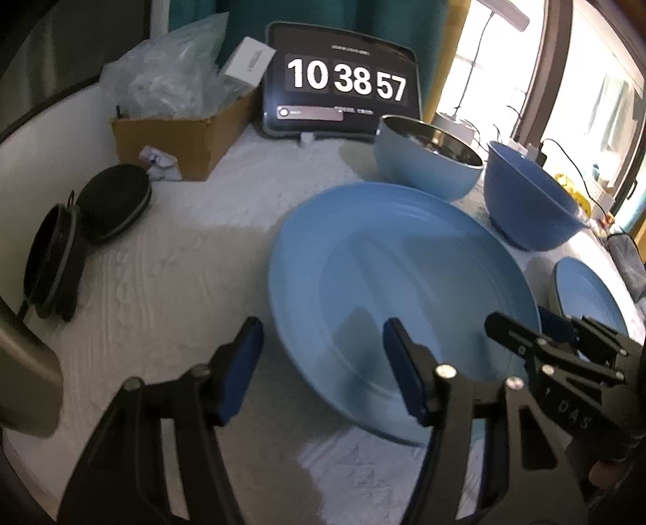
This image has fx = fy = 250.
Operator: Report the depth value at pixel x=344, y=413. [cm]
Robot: 8.2 cm
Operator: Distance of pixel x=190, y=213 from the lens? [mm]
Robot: 182 mm
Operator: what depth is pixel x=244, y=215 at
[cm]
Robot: 18.8 cm
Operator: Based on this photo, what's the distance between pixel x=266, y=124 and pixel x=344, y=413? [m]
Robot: 0.303 m
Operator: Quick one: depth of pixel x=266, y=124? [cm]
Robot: 26.7 cm
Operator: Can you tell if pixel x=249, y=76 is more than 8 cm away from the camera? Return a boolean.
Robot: true
